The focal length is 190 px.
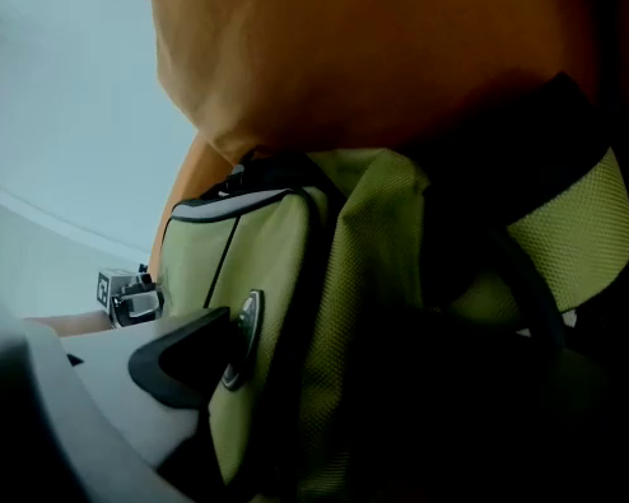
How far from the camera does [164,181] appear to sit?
0.959 meters

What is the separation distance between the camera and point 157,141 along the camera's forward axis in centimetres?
83.3

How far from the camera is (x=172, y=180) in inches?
38.77

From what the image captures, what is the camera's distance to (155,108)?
741 millimetres

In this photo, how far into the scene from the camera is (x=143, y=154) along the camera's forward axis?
818 millimetres

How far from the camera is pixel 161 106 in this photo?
0.747m
